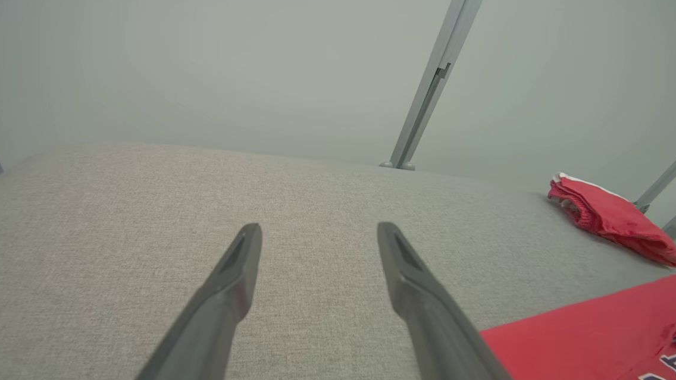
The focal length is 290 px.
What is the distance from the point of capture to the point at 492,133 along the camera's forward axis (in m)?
0.836

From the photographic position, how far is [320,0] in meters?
0.576

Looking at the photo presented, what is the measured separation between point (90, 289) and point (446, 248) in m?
0.325

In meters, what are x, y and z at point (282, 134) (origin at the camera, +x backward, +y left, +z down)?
(-0.716, 0.134, -0.133)

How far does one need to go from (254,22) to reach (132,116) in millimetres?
335

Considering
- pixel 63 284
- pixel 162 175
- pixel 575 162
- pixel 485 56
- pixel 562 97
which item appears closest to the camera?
pixel 63 284

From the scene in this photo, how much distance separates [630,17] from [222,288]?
1065 millimetres

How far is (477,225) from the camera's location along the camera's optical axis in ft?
1.244

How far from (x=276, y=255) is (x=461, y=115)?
27.55 inches

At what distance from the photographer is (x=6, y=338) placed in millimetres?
159

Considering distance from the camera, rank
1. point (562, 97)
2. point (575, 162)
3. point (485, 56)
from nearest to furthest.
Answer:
point (485, 56), point (562, 97), point (575, 162)

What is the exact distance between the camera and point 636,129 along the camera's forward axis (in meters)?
0.904

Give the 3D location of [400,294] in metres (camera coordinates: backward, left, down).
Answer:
(-0.080, -0.017, 0.029)

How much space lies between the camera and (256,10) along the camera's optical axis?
1.855 feet

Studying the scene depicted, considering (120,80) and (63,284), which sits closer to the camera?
(63,284)

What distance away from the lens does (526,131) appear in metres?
0.848

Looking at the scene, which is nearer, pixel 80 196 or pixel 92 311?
pixel 92 311

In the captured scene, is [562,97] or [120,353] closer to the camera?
[120,353]

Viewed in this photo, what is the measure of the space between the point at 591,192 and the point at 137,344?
2.013 feet

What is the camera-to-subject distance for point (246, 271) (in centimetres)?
8.1

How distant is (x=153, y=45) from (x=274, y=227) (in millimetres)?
514

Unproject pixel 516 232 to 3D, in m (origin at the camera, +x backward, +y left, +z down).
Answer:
(-0.388, -0.235, 0.056)

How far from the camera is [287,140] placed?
72.7 cm
